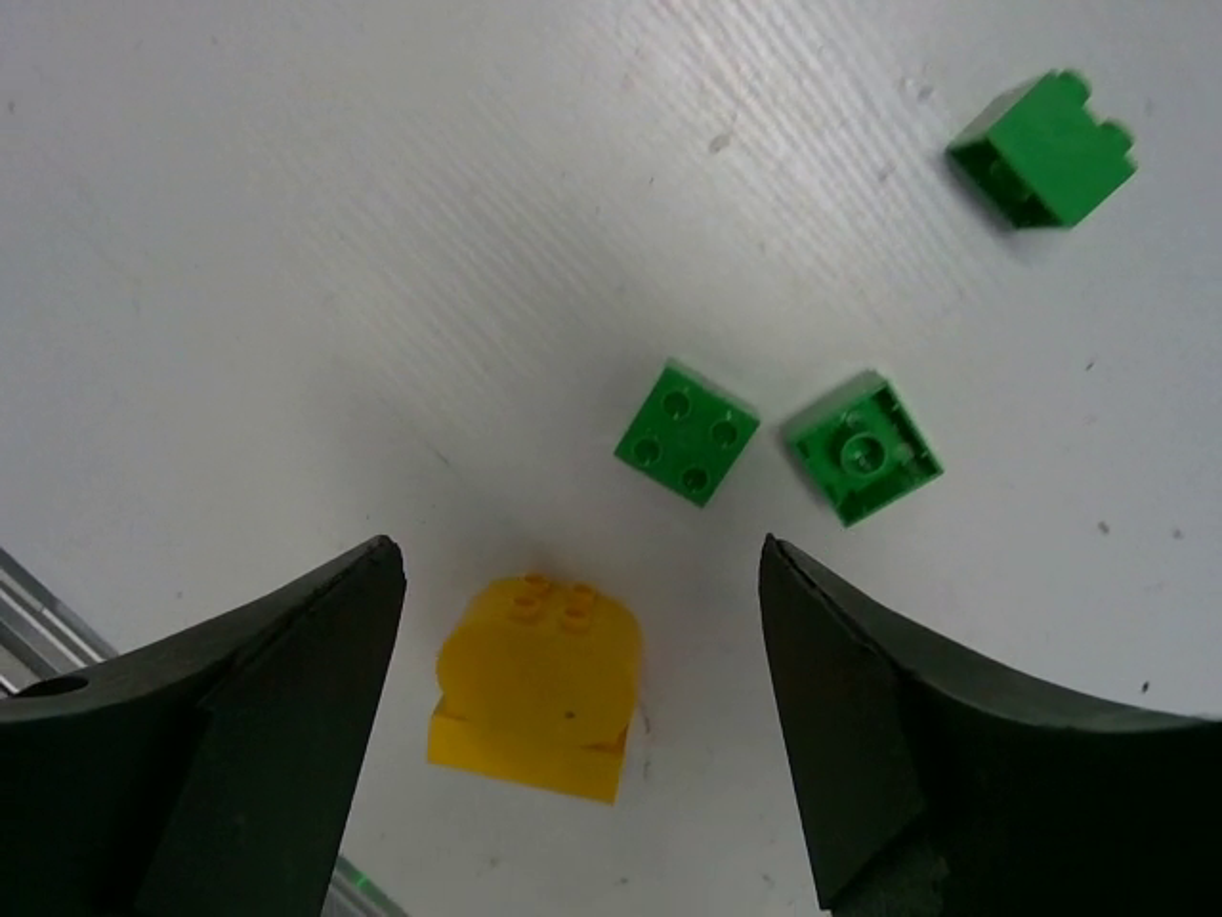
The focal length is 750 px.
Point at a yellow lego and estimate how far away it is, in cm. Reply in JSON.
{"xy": [541, 660], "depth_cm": 22.9}
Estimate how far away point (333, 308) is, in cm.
23.8
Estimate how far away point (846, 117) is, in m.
0.205
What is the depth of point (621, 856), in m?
0.287
